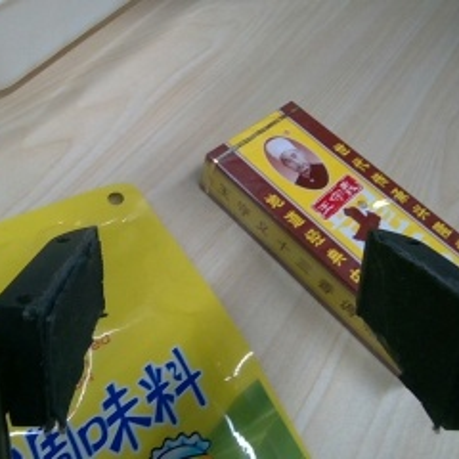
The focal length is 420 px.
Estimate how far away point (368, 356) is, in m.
0.166
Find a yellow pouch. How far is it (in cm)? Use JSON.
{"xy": [173, 400], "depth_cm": 12.8}
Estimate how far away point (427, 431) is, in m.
0.155
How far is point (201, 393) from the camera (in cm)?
13.1
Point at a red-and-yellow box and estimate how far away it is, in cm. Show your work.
Pixel: (289, 178)
Opposite edges: (298, 278), (393, 180)
Apparent size = √((393 - 298)² + (278 - 180)²) = 136 px
Physical size ≈ 6.2 cm
Distance = focal length × physical size / apparent size = 420 × 6.2 / 136 = 19.1 cm
